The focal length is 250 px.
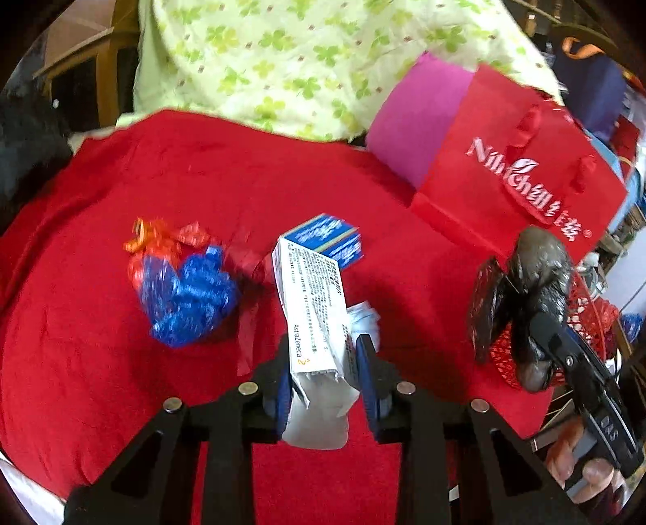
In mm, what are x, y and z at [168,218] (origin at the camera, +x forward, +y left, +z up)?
(339, 246, 74)

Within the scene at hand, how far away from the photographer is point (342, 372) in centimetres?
10.5

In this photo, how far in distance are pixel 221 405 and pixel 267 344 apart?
17.3 cm

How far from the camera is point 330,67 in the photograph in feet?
2.32

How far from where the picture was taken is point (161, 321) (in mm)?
180

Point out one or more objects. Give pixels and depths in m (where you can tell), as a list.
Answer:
- pale wad (367, 319): 0.245 m
- red cloth (99, 364)
- blue carton (331, 238): 0.299 m
- white medicine carton (313, 307): 0.122 m
- crumpled blue plastic bag (187, 300): 0.201 m

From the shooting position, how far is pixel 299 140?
650mm

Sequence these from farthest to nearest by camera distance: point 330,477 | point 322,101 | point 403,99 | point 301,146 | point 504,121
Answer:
1. point 322,101
2. point 301,146
3. point 403,99
4. point 504,121
5. point 330,477

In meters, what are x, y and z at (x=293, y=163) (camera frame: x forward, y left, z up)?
(0.516, 0.063, 0.219)

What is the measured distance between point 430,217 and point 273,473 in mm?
462

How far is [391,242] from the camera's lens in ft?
1.26

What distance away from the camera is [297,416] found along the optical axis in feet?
0.31

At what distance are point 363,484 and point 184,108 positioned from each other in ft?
3.51

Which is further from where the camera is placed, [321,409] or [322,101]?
[322,101]

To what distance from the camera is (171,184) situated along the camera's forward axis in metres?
0.40

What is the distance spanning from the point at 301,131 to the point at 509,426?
84.2cm

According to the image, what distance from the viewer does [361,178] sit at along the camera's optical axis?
0.52 m

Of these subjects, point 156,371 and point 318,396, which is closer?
point 318,396
